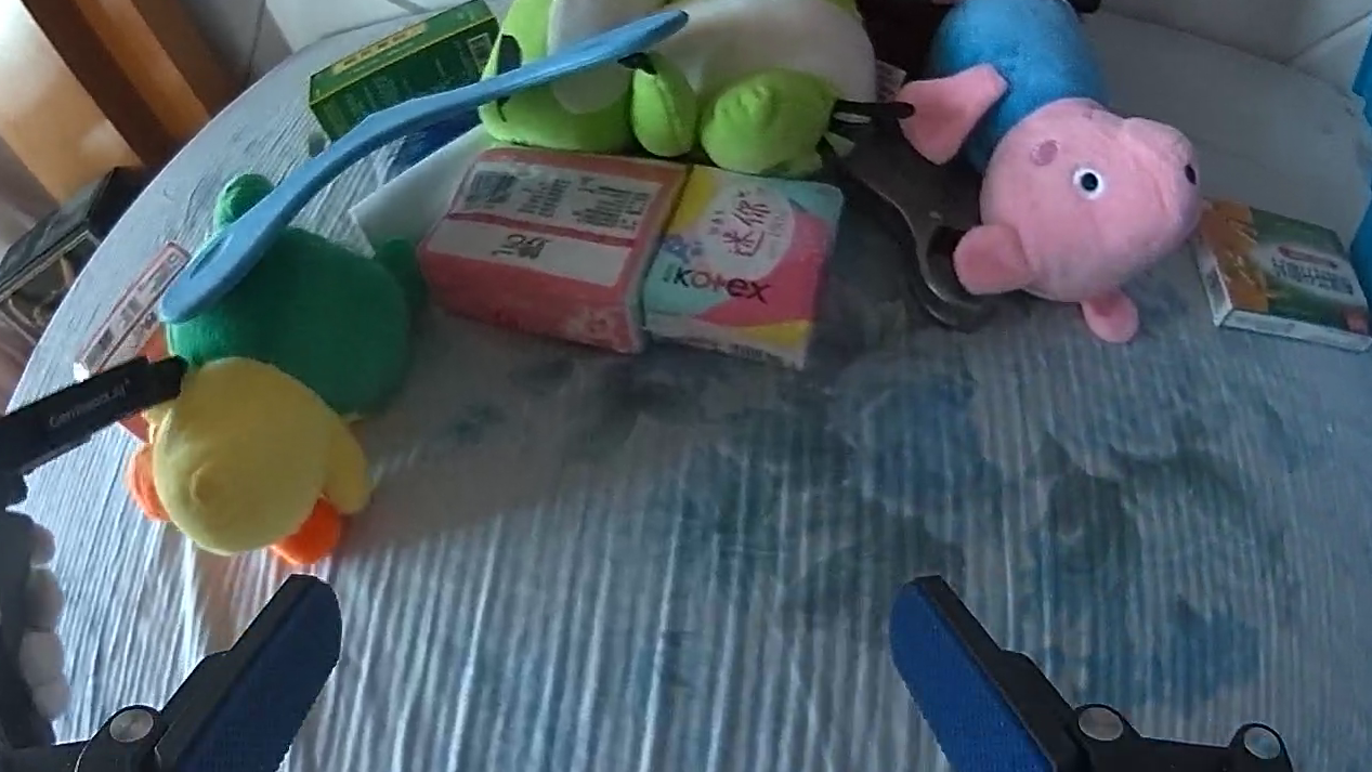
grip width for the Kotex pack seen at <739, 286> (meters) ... 0.07
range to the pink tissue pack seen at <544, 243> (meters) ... 0.28
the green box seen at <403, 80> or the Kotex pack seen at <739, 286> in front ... Kotex pack
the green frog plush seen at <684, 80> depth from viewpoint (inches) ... 10
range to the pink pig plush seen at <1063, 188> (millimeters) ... 218
